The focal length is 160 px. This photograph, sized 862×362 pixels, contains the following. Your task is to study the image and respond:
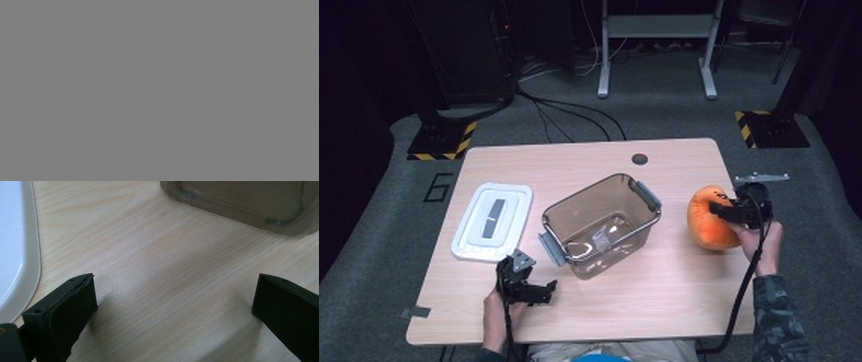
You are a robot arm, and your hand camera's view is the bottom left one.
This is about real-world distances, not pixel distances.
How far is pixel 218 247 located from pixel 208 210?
0.037 metres

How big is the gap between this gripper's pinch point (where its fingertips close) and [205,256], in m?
0.029

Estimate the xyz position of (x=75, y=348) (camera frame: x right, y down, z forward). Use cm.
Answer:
(-4.7, 4.2, 9.0)

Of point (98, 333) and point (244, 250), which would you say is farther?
point (244, 250)

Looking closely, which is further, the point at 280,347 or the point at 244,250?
the point at 244,250

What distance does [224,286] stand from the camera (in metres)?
0.105

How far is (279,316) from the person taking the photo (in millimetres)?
70

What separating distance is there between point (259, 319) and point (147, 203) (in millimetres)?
117

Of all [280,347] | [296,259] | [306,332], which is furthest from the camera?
[296,259]

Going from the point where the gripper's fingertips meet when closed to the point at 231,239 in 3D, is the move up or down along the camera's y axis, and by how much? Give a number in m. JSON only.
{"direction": "up", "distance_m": 0.031}

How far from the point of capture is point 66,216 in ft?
0.432

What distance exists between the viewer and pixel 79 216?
0.432 ft

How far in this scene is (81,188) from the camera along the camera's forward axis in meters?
0.146

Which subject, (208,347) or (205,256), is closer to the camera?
(208,347)

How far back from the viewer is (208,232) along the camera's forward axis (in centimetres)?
12.3

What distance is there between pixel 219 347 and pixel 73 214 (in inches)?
5.62

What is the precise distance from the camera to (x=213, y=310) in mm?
98

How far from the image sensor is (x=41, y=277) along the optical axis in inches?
4.27

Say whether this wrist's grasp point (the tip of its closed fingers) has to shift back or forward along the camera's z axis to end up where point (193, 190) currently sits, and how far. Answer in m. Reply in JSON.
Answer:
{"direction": "forward", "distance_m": 0.030}

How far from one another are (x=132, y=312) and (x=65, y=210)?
0.342 ft

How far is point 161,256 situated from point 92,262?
0.159 feet

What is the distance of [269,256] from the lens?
11.4 centimetres

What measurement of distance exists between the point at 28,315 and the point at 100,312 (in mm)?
47

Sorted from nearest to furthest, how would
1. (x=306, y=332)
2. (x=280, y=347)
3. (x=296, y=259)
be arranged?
(x=306, y=332) → (x=280, y=347) → (x=296, y=259)

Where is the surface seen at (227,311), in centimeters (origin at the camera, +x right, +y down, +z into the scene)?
(4.1, 2.4, 9.8)

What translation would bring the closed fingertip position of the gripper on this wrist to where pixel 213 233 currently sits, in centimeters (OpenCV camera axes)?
(3.1, -3.6, 0.9)

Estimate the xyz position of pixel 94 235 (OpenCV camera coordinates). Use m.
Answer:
(-0.049, -0.028, 0.123)
